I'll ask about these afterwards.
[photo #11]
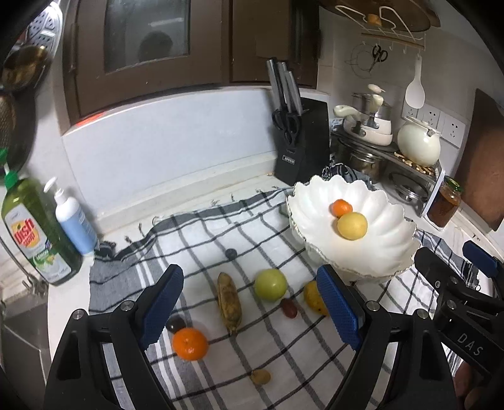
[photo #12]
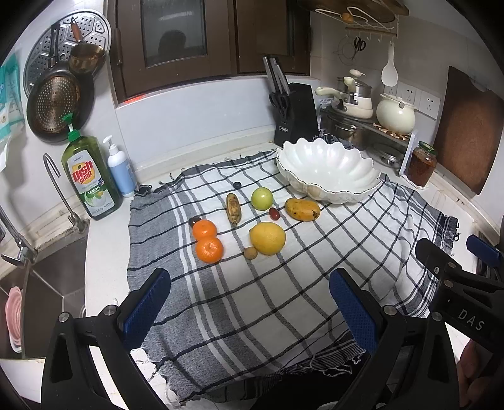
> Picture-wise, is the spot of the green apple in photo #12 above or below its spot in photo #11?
above
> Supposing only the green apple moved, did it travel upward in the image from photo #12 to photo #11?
no
